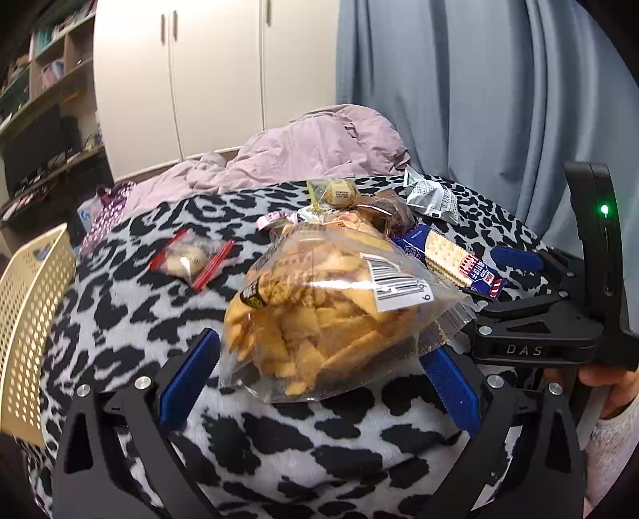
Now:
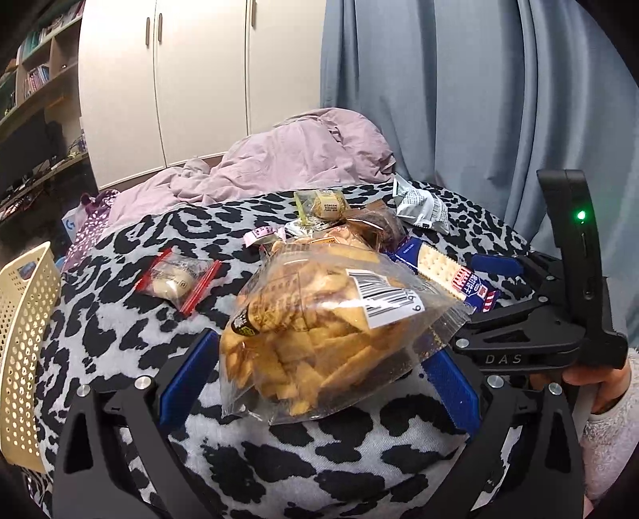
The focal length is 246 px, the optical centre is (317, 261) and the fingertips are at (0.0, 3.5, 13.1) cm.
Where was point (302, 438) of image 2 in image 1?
[302, 411]
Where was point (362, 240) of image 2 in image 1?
[370, 224]
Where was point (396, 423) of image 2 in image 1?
[398, 402]
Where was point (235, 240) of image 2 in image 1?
[249, 224]
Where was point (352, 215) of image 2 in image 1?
[362, 201]
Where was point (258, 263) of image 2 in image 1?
[269, 245]
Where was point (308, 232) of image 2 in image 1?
[319, 217]
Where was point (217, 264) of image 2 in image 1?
[229, 244]
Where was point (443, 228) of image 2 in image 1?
[452, 219]
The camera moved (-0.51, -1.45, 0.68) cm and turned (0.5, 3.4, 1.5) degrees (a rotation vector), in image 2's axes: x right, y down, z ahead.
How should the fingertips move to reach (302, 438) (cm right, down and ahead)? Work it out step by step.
In image 1: (302, 411)
Lens distortion: too large to triangulate
Depth ≈ 12.0 cm
Right of the camera ≈ -0.9 cm
Down from the camera ≈ 10.6 cm
From the fingertips = (right, down, depth) − fingertips = (-0.9, 10.6, 12.0) − (0.0, 3.5, 13.1) = (-0.9, 7.1, -1.1) cm
If I closed now, would that point be between the fingertips? no
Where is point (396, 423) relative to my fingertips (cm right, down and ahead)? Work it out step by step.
In image 1: (398, 402)
Lens distortion: too large to triangulate
Depth ≈ 12.7 cm
Right of the camera ≈ 5.1 cm
Down from the camera ≈ 10.4 cm
From the fingertips = (right, down, depth) − fingertips = (5.1, 10.4, 12.7) − (0.0, 3.5, 13.1) = (5.1, 6.9, -0.4) cm
If I closed now, would that point be between the fingertips? no
